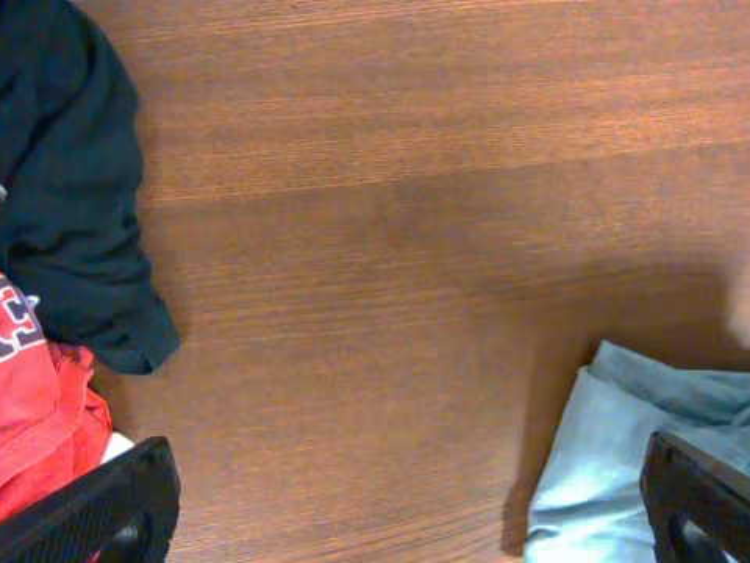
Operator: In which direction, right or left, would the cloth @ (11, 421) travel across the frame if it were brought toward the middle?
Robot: Right.
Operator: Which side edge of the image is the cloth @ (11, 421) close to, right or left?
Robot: Left.
